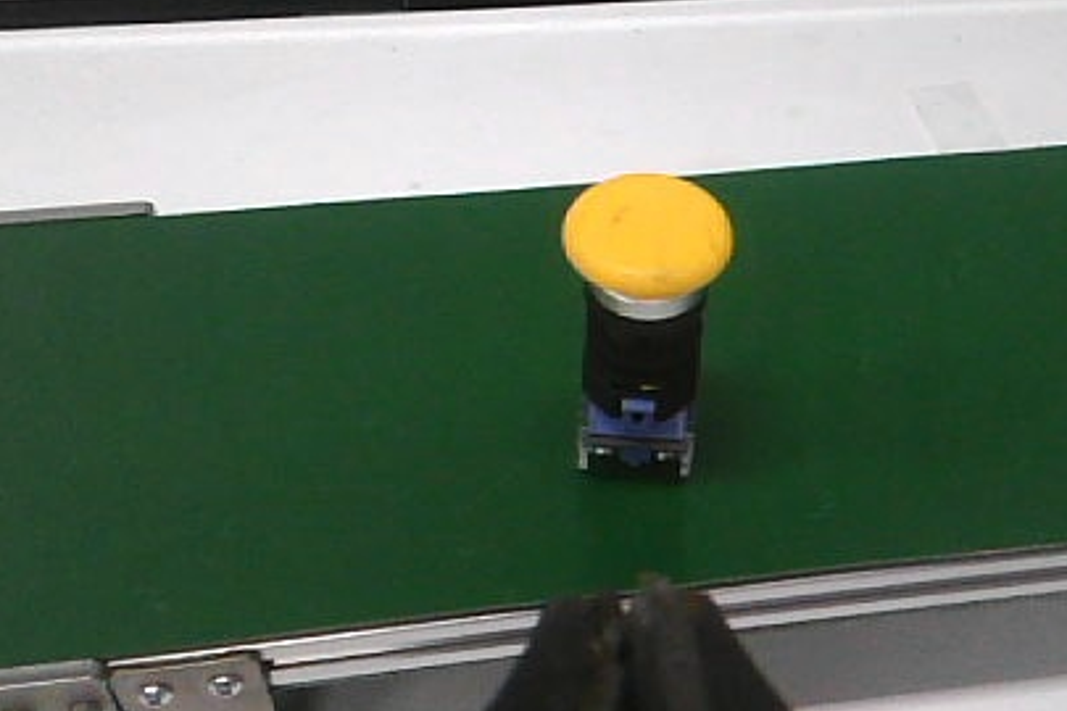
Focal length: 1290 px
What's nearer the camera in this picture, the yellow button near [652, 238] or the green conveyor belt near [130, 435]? The yellow button.
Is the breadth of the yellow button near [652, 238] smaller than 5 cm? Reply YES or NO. YES.
